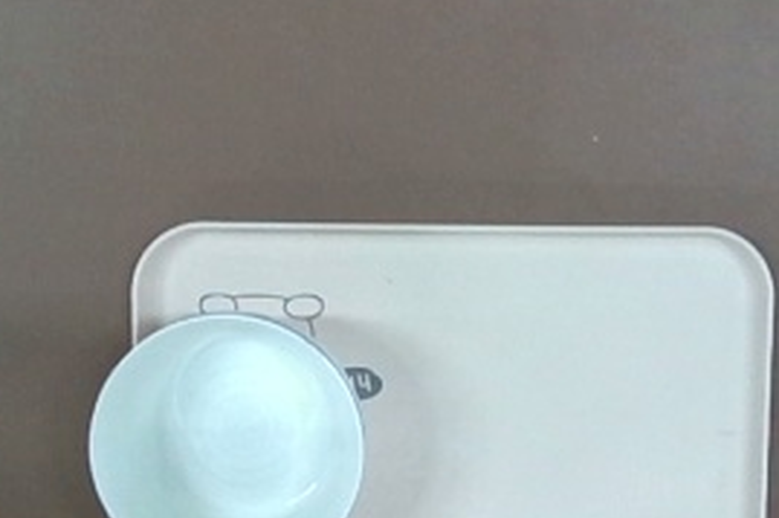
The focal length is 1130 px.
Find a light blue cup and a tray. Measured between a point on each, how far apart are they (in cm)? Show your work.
Light blue cup: pixel (224, 444), depth ≈ 53.1 cm
Tray: pixel (560, 383), depth ≈ 54.8 cm
Gap in the image plane ≈ 16.2 cm
Depth gap = 54.8 − 53.1 = 1.7 cm
Straight-line distance = √(gap in the image plane² + depth gap²) = √(16.2² + 1.7²) = 16.3 cm
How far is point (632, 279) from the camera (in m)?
0.545
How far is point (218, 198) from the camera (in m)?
0.536
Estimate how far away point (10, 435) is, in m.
0.543
